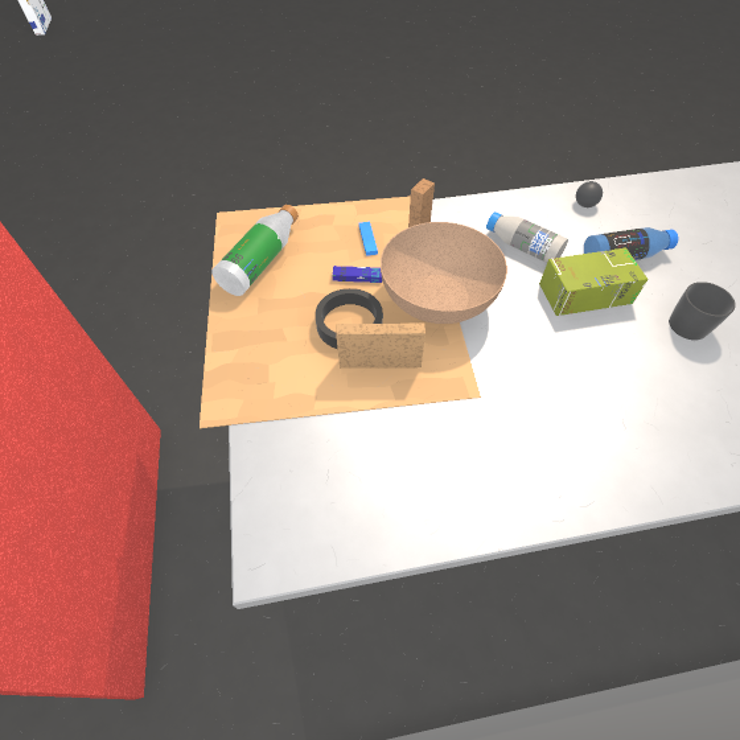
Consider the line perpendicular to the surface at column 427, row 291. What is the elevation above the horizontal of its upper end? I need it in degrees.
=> 90
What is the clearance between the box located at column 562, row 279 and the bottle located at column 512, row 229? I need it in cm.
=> 2.4
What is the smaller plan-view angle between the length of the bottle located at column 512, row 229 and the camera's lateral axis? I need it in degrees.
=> 38
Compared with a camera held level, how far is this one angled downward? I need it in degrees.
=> 56
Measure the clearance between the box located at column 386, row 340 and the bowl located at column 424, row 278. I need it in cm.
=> 2.6
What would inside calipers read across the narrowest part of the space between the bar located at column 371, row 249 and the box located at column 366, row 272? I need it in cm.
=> 3.8
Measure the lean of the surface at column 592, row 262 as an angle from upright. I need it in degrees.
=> 90
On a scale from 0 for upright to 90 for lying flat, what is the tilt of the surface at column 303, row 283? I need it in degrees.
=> 90
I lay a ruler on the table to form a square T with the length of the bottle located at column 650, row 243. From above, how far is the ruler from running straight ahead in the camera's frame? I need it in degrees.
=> 11
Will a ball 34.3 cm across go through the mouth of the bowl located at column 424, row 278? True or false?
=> false
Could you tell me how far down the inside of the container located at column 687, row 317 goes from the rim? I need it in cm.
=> 5.4
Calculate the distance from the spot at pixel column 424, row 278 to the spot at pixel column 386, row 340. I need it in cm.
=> 18.3
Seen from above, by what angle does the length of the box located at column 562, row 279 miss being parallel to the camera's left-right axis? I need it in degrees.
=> 11
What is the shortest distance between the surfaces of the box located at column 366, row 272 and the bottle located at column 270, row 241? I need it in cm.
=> 8.8
